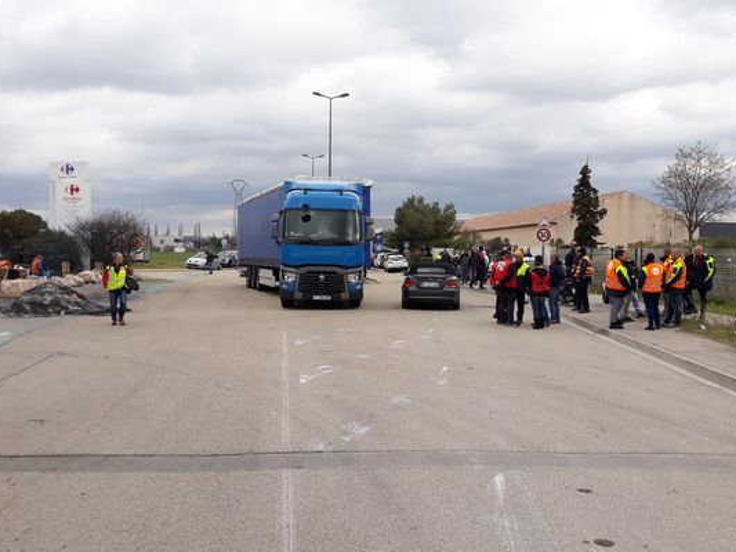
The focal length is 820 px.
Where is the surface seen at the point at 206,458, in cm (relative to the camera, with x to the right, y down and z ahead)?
(-131, 148, 667)

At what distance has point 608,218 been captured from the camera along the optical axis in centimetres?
7947

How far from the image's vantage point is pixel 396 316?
20.7 metres

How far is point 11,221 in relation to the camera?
2310 inches

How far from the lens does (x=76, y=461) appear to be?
21.7 feet

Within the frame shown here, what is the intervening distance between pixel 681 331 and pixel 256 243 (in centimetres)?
1863

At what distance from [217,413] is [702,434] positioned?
4.77 metres

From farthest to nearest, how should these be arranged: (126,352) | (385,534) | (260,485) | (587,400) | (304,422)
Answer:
1. (126,352)
2. (587,400)
3. (304,422)
4. (260,485)
5. (385,534)

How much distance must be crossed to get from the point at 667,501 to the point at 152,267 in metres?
67.4

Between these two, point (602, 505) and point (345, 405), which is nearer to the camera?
point (602, 505)

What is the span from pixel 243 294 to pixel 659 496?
85.1ft

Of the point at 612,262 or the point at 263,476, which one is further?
the point at 612,262

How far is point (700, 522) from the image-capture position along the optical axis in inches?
205

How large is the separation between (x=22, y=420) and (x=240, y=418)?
2.17m

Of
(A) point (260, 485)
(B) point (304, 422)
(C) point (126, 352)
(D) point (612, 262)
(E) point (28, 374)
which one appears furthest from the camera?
(D) point (612, 262)

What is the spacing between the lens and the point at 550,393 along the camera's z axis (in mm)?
9780

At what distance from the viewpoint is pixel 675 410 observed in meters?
9.01

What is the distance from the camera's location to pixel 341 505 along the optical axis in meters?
5.43

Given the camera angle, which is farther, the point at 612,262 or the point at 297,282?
the point at 297,282

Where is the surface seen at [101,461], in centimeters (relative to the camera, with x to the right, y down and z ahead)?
(-214, 149, 660)

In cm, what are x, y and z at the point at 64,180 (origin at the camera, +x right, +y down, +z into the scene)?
(-2005, -633, 5427)

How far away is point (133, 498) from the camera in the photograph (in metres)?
5.62

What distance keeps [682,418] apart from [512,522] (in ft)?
13.7
